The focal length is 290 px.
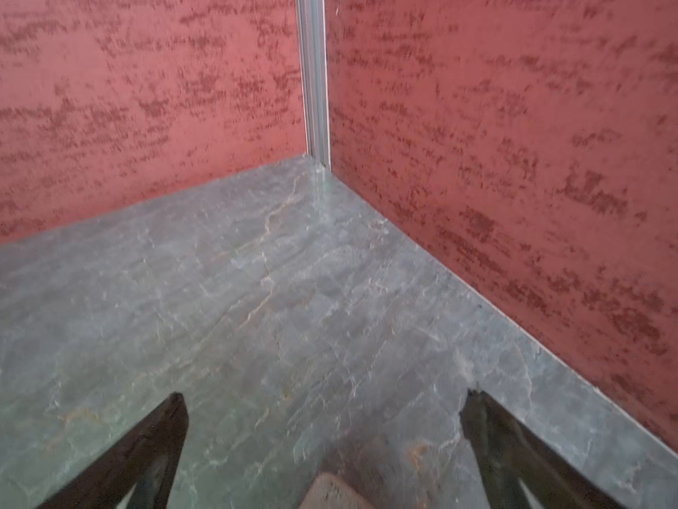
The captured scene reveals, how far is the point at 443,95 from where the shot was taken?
0.966ft

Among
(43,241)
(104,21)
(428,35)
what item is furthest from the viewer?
(43,241)

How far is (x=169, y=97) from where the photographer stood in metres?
0.387

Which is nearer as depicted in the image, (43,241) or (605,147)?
(605,147)

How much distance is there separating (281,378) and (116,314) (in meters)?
0.189

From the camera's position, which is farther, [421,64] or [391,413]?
[421,64]

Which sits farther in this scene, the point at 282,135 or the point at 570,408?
the point at 282,135

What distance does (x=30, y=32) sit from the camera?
0.289 meters

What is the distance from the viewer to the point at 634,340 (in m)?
0.230

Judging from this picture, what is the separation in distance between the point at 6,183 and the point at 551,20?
1.935 ft

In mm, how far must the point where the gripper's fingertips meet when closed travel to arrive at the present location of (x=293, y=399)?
140

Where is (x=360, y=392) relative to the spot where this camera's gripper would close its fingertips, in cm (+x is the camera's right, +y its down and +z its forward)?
(2.1, 5.0, 12.7)

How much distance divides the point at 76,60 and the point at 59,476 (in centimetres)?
39.9

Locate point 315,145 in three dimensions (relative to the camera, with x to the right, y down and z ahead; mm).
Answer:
(-46, -190, 530)

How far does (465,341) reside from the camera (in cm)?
25.1

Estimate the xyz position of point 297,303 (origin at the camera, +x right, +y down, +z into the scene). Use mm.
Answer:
(-42, 45, 286)

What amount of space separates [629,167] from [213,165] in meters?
0.494

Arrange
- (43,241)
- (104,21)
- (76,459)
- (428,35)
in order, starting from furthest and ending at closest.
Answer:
(43,241), (104,21), (428,35), (76,459)

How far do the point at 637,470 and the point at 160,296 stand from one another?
0.398 metres

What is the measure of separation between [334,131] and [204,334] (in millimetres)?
379

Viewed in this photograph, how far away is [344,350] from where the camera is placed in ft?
0.814

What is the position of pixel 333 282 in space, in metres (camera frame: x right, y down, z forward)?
(-0.007, 0.027, 0.305)

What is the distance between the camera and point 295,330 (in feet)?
0.866

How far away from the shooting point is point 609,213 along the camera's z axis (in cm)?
21.6

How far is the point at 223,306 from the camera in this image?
11.21 inches

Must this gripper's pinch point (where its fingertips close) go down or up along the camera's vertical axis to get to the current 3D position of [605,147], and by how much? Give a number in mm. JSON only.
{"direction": "up", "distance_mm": 117}

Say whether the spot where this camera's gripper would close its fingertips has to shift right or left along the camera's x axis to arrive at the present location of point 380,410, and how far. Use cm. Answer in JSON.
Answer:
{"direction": "right", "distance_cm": 3.5}
